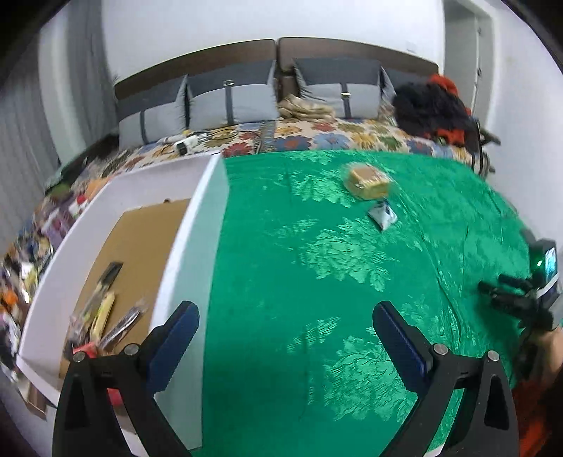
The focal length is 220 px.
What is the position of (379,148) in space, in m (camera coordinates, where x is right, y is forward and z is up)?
(0.412, 0.817, 0.405)

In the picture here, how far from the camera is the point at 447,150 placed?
0.866m

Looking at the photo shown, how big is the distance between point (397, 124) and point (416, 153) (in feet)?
1.402

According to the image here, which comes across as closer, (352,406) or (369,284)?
(352,406)

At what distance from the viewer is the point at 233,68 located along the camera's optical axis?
0.993 m

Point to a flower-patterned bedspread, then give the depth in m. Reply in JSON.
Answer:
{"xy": [316, 137], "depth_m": 0.891}

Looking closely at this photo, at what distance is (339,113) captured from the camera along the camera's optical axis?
1.131m

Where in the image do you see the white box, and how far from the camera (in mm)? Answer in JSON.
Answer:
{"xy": [208, 218], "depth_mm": 314}

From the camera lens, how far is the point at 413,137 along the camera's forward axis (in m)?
0.954

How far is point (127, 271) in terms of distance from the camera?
0.322m

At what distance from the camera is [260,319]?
261 mm

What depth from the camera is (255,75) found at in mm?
1015

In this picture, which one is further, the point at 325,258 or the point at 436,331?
the point at 325,258

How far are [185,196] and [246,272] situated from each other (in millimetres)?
272

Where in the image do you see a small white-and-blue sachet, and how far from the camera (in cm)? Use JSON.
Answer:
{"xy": [383, 216], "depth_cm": 35.0}

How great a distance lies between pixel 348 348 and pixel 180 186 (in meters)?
0.450

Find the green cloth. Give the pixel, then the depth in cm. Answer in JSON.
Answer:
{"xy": [299, 281], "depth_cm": 29.8}

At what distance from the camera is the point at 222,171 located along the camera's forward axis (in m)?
0.419

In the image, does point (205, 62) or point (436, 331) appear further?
point (205, 62)

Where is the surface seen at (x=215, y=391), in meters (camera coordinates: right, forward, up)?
(-0.079, 0.195, -0.171)

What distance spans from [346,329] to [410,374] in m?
0.191
